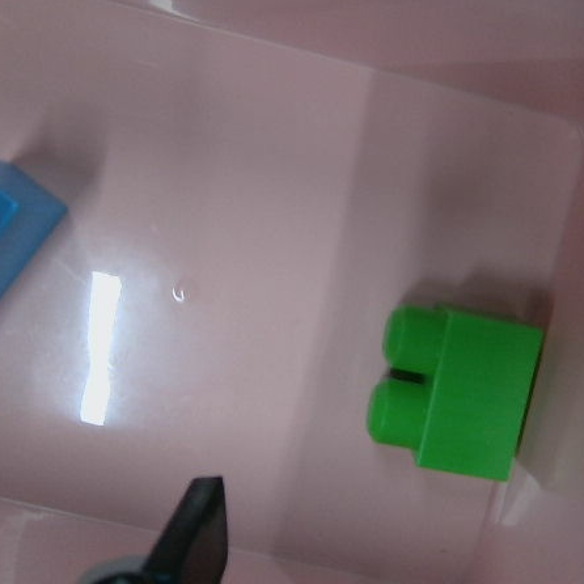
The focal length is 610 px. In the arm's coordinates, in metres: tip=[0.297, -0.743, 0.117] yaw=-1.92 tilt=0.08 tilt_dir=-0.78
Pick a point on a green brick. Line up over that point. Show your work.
Green brick: pixel (465, 392)
Going straight down, the gripper lands at: (385, 411)
Gap right in the image ≈ 0.031 m
Gap up in the image ≈ 0.009 m
Image right, in the arm's axes = (cos(yaw), sin(yaw)) = (cos(-1.92), sin(-1.92)) = (-0.342, -0.940)
Image up, in the arm's axes = (-sin(yaw), cos(yaw)) = (0.940, -0.342)
Move = gap right × image right + gap up × image up = 0.031 × (-0.342, -0.940) + 0.009 × (0.940, -0.342) = (-0.002, -0.032) m
Target = tip + move = (0.297, -0.743) + (-0.002, -0.032) = (0.295, -0.775) m
Distance to move = √((-0.002)² + (-0.032)²) = 0.032 m
Already lined up (within 0.02 m)? 0.032 ≥ 0.02, so no
